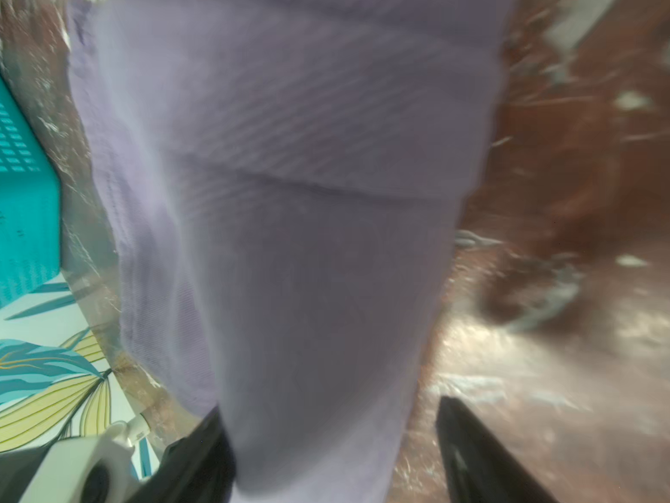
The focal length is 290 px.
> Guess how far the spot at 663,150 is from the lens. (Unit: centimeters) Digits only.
7.1
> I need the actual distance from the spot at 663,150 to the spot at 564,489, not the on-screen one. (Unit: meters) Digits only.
0.120
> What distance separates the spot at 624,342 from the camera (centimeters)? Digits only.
8.8
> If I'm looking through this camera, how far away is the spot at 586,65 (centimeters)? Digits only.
7.4
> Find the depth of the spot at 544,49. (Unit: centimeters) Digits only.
7.8
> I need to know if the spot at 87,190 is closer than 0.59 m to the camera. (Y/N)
Y.
